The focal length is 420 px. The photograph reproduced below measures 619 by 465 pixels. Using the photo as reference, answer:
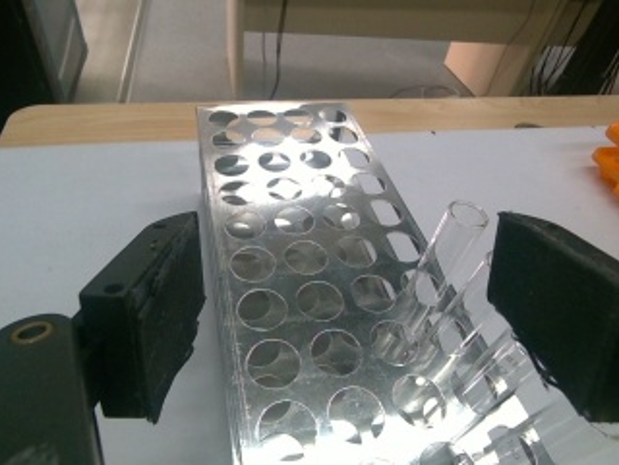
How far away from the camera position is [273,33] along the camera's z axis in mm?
1558

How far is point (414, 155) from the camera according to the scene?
384mm

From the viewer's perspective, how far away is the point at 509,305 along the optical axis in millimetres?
96

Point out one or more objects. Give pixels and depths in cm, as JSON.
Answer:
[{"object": "metal rack", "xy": [281, 194], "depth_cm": 21.4}]

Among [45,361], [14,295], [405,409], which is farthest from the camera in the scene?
[14,295]

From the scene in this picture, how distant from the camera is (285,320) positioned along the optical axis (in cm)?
16.3

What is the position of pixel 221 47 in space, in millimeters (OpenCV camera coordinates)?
(-447, -937, 2117)

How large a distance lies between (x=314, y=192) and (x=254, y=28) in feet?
4.60

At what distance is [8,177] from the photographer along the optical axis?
0.31 meters

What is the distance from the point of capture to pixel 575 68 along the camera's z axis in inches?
52.05

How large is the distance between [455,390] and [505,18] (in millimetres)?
1699

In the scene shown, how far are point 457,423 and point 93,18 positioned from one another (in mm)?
2657

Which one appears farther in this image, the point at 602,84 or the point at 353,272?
the point at 602,84

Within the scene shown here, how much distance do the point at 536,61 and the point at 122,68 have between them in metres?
1.72

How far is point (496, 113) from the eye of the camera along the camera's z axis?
504mm

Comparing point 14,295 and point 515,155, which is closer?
point 14,295

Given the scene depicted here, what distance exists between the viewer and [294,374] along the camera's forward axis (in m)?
0.15

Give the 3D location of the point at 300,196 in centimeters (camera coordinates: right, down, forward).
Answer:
(-0.5, -1.8, 21.4)
